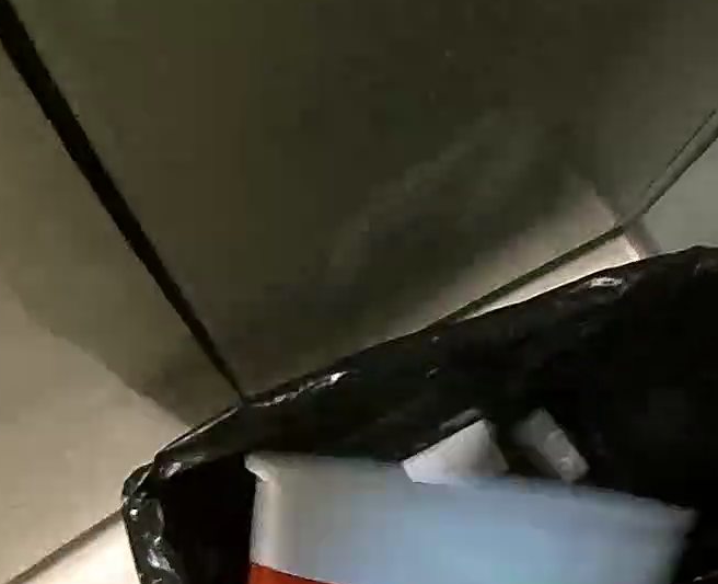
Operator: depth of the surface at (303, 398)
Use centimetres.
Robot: around 31 centimetres
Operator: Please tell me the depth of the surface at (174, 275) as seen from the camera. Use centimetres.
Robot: around 26 centimetres
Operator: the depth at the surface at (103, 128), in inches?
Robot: around 6 inches
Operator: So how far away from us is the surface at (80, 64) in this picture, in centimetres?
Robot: around 14 centimetres
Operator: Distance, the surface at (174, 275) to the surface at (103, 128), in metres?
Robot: around 0.11 metres
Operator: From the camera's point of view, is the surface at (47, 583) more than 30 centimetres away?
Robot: yes
